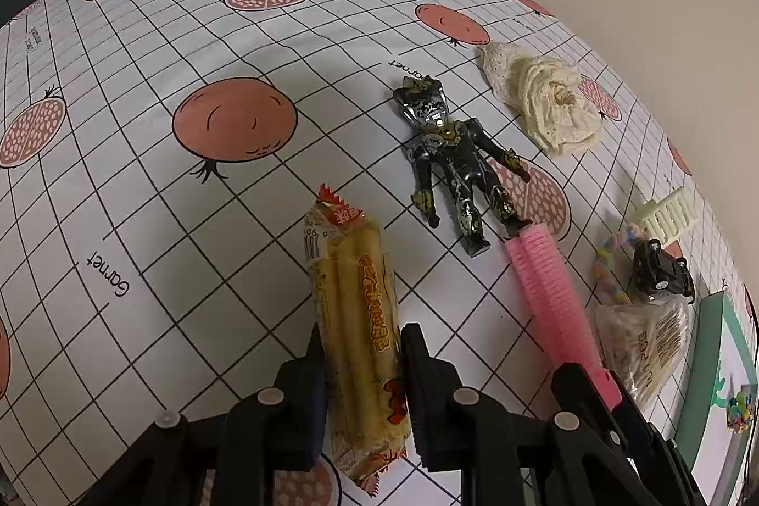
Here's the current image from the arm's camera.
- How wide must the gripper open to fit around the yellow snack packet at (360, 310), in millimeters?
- 24 mm
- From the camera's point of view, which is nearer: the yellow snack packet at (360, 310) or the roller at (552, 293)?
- the yellow snack packet
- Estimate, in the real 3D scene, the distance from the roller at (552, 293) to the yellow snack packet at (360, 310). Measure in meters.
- 0.102 m
